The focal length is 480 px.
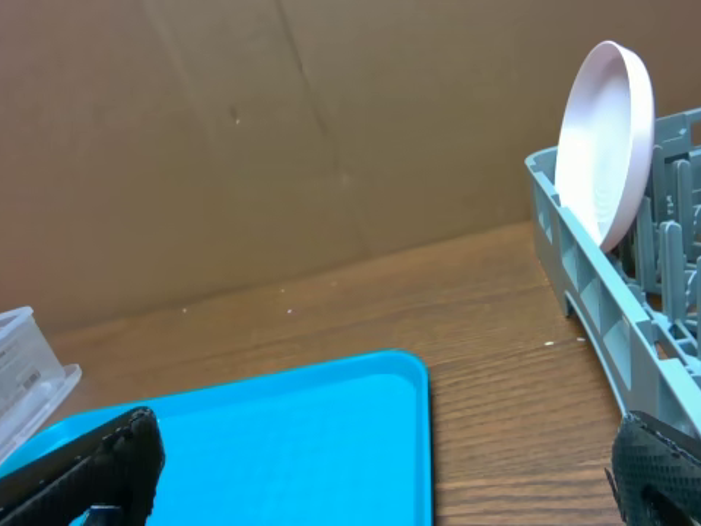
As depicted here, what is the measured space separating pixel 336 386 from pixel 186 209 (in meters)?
0.37

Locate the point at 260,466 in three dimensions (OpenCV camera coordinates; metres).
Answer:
(-0.068, 0.156, 0.369)

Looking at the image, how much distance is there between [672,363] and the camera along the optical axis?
0.19 metres

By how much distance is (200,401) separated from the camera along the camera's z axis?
0.47 meters

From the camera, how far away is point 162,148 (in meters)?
0.63

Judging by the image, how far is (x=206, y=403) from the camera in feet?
1.53

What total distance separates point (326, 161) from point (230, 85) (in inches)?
5.68

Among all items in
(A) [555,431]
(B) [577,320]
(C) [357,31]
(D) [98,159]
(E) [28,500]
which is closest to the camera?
(E) [28,500]

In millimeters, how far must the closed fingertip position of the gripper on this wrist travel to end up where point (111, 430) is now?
49

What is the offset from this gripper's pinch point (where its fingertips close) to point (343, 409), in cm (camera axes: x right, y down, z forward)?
(-1.2, 8.7, 29.9)

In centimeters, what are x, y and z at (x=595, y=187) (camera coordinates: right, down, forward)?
(22.3, -6.9, 41.5)

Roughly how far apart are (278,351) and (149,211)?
305 millimetres

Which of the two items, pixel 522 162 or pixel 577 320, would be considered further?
pixel 522 162

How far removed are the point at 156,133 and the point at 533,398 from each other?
1.782ft

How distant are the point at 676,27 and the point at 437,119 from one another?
27.0 centimetres

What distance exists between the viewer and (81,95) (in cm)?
61.4

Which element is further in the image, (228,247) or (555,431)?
(228,247)

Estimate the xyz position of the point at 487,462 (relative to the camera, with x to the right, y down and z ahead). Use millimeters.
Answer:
(89, 129, 301)

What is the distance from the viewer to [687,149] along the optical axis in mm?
456

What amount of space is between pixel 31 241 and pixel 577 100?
0.76 m

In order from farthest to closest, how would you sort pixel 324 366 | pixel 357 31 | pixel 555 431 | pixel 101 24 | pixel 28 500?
pixel 101 24 → pixel 357 31 → pixel 324 366 → pixel 555 431 → pixel 28 500

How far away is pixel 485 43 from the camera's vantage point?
0.51 metres

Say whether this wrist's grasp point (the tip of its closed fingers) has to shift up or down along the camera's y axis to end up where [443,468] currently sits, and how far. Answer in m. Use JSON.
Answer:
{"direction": "down", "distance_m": 0.102}

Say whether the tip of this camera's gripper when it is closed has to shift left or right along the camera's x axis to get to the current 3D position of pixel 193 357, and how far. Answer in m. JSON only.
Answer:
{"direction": "left", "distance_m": 0.191}

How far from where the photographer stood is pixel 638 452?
82 mm

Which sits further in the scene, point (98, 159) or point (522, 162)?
point (98, 159)

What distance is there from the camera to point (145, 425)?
93 mm
